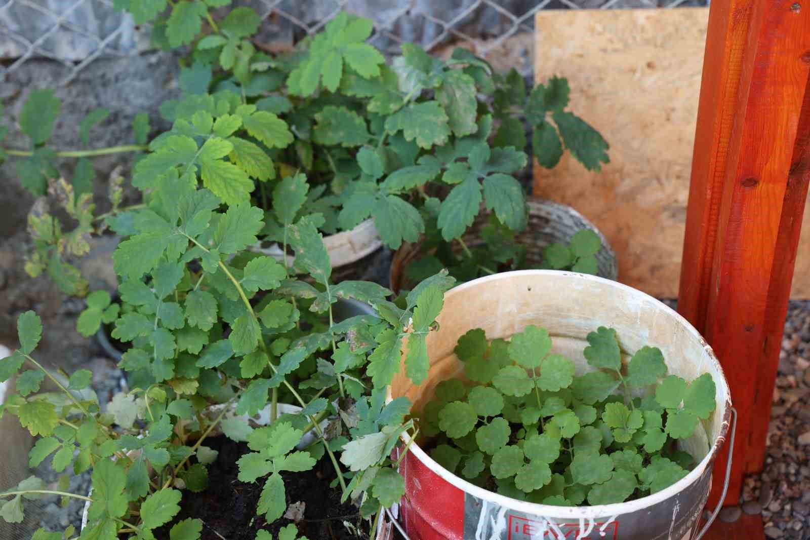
Determine whether the green leafy plant at (x=564, y=421) is positioned at a distance of less than 80 inches from the camera. True or false?
Answer:
true
Depth estimate for the metal bucket handle at (x=698, y=536), please. Answer in a sentence.
Answer:
The depth of the metal bucket handle at (x=698, y=536) is 40.3 inches.
is the weathered plastic pot at (x=532, y=238) further away than 20 inches from cam
True or false?
Answer:
true
ok so the bucket rim at (x=597, y=508) and the white plastic pot at (x=338, y=245), which one is further away from the camera in this shot
Answer in a sentence.
Answer:
Of the two, the bucket rim at (x=597, y=508) and the white plastic pot at (x=338, y=245), the farther is the white plastic pot.
So how far away from us is the spot at (x=702, y=199) in this picture? Answer in a sentence.
Answer:
The spot at (x=702, y=199) lies at roughly 43.1 inches from the camera.
How far away from the viewer does the spot at (x=756, y=415) sit? Answer in a sentence.
Answer:
Measured from the camera, the spot at (x=756, y=415) is 48.1 inches away.
i need the depth for the spot at (x=645, y=116)
Answer in a sentence.
Answer:
The estimated depth of the spot at (x=645, y=116) from the camera is 58.0 inches.
